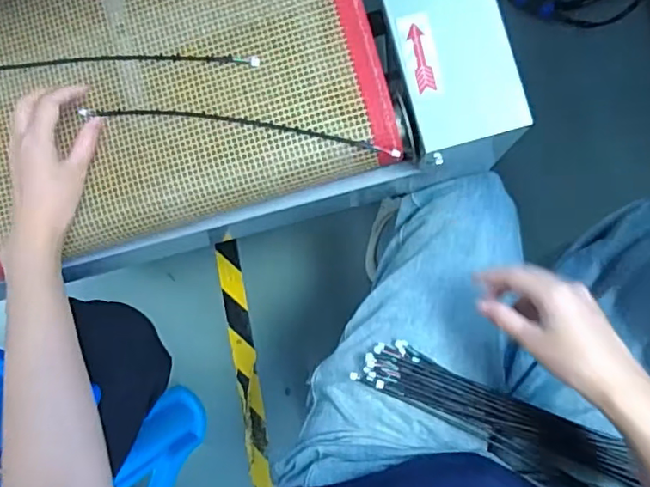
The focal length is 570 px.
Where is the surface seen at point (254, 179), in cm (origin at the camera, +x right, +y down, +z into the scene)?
(-6.2, -5.6, 49.2)

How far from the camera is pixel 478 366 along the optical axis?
54.4 centimetres

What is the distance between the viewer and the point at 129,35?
0.501 metres

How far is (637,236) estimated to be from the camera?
0.516m

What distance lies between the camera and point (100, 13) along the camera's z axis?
506 millimetres

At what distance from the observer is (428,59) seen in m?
0.458

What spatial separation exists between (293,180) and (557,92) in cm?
74.8

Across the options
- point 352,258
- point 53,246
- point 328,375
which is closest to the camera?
point 53,246

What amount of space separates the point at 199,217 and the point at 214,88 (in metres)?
0.115

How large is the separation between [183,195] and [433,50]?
24.4 centimetres

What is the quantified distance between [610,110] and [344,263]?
54.3 centimetres

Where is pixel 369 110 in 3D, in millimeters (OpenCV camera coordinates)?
(36, -109, 468)

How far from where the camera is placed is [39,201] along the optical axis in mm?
418

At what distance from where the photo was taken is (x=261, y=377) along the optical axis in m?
1.039

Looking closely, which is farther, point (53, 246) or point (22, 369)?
point (53, 246)

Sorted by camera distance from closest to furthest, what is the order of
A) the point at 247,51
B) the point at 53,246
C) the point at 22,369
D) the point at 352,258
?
1. the point at 22,369
2. the point at 53,246
3. the point at 247,51
4. the point at 352,258

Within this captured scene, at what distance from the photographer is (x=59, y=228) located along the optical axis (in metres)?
0.427

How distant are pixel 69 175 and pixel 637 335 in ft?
1.592

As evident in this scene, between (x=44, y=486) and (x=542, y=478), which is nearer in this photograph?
(x=44, y=486)

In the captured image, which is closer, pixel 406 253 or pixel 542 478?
pixel 542 478

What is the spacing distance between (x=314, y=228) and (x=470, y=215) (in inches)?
19.63

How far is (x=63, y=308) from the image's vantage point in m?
0.416

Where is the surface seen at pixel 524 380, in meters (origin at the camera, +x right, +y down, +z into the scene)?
(0.189, 0.130, 0.553)
